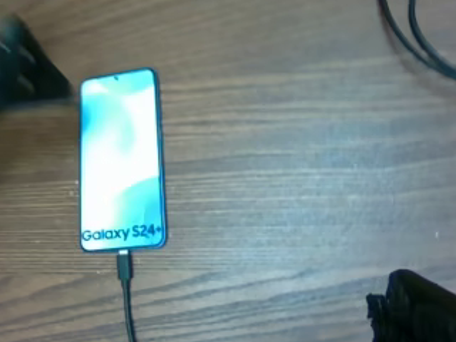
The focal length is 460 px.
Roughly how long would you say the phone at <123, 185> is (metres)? Maybe 0.155 m.
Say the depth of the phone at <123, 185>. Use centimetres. Maybe 39.6 cm.
